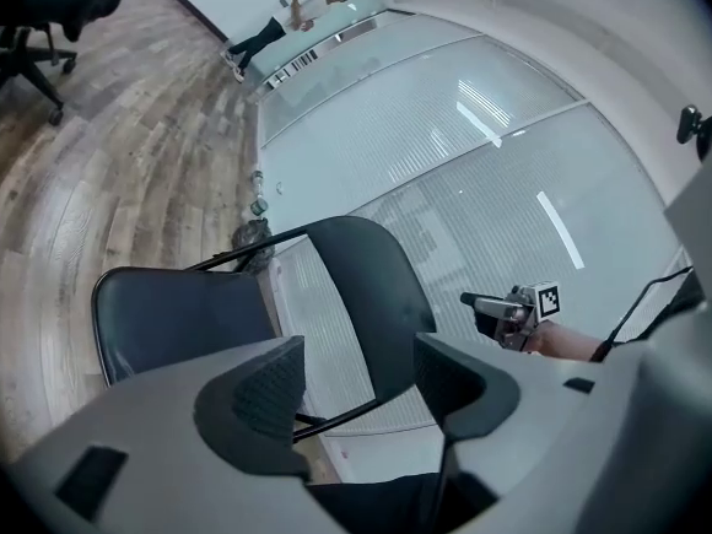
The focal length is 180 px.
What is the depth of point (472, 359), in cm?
5.3
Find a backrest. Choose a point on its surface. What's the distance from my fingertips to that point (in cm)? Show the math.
Where the fingertips would meet: pixel (374, 332), depth ≈ 11.0 cm
Backrest: pixel (372, 273), depth ≈ 42.5 cm
Forward = object depth - fingertip depth = 42.5 - 11.0 = 31.5 cm
Right of the fingertips ≈ 1.7 cm
Down from the fingertips ≈ 0.5 cm
Total distance = sqrt(forward^2 + right^2 + down^2) = sqrt(31.5^2 + 1.7^2 + 0.5^2) = 31.5 cm
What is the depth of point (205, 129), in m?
0.950
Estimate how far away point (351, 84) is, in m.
1.272
